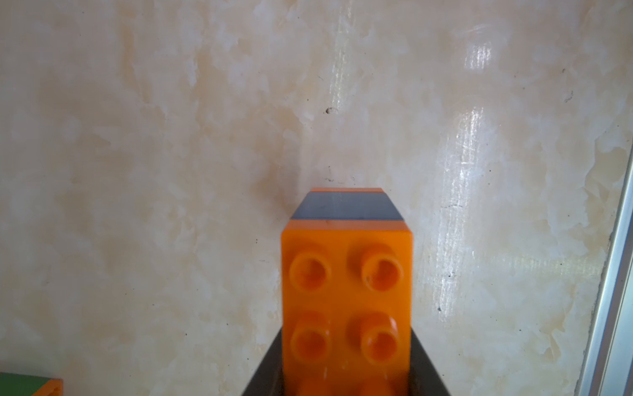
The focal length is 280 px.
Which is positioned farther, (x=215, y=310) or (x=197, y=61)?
(x=215, y=310)

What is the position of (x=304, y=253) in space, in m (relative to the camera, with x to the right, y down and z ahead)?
(-0.003, 0.012, 0.070)

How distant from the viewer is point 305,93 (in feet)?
0.640

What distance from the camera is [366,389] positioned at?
0.073 metres

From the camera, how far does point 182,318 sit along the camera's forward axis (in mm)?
240

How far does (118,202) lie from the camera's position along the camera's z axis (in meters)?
0.223

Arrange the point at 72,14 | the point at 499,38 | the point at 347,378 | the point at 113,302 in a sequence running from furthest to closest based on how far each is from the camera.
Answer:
the point at 113,302
the point at 72,14
the point at 499,38
the point at 347,378

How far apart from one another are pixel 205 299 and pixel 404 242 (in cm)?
20.6

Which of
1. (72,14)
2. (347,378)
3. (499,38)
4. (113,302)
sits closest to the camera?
(347,378)

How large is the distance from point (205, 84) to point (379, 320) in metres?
0.188

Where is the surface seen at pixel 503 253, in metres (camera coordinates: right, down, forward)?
(0.144, 0.040, 0.208)

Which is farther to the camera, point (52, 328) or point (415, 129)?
point (52, 328)

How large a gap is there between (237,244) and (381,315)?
0.169 m

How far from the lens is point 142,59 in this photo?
0.654 feet

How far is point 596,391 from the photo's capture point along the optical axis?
0.228m

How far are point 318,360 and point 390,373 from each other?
0.062ft

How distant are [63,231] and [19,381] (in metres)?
0.120

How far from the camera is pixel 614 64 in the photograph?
17.2 centimetres

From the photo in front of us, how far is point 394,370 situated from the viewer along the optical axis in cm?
7.3

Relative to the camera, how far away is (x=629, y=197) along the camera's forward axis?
0.627ft

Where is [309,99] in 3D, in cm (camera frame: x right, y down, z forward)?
(-0.4, -6.5, 19.5)

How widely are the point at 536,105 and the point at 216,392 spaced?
1.059ft

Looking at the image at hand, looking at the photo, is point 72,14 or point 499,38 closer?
point 499,38
